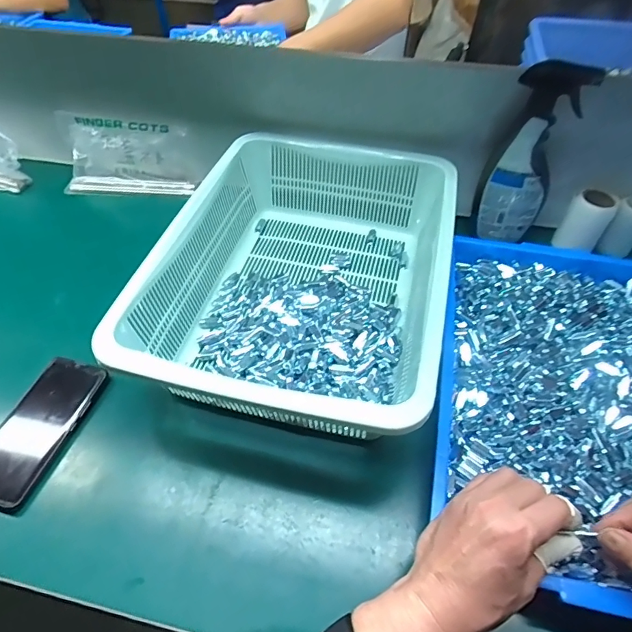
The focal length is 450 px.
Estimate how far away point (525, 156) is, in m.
0.573
